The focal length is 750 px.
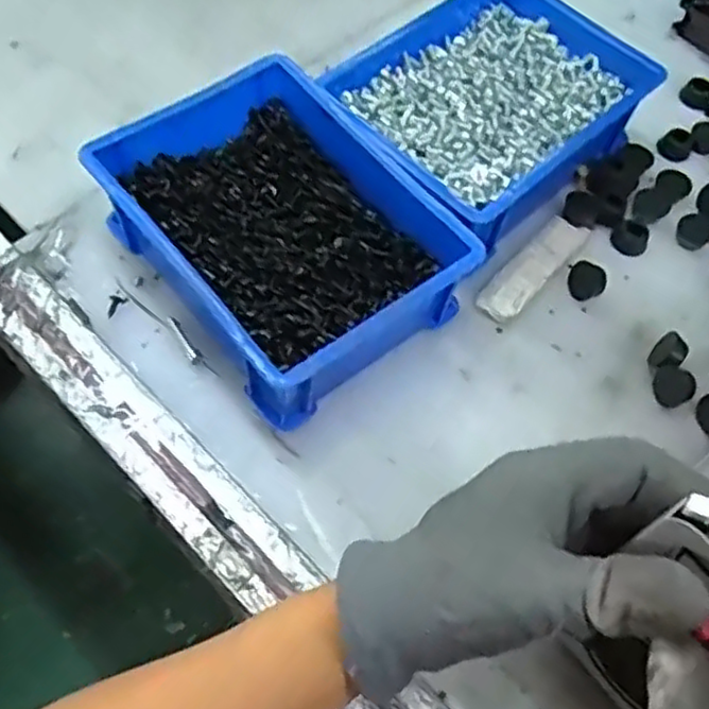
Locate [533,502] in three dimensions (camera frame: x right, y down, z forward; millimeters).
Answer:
(62, 51, 260)

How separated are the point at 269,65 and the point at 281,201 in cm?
8.5

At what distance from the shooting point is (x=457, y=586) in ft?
0.821

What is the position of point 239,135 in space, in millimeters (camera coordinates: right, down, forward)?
(-74, -141, 492)

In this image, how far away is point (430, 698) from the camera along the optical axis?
14.26 inches

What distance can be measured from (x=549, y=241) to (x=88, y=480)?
3.097ft

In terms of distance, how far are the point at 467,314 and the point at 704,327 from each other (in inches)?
6.02

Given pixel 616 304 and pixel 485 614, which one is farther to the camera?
pixel 616 304

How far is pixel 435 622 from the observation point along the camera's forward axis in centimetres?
25.1

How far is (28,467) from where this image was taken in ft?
3.962

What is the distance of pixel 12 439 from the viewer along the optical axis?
1212 mm

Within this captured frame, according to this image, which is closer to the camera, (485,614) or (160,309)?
(485,614)

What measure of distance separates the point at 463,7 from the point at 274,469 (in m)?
0.356

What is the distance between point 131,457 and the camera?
0.413m

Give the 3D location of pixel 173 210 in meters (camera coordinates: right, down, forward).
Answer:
(-0.109, -0.086, 0.456)

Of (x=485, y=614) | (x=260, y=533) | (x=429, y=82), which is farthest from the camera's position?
(x=429, y=82)

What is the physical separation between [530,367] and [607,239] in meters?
0.118

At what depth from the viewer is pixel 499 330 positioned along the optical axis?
18.50 inches

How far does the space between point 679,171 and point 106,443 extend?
42.0 centimetres

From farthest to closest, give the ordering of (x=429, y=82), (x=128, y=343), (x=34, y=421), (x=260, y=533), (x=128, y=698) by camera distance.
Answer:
(x=34, y=421)
(x=429, y=82)
(x=128, y=343)
(x=260, y=533)
(x=128, y=698)

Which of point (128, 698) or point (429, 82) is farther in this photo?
point (429, 82)

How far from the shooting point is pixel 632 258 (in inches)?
19.88

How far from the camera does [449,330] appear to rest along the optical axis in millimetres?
467
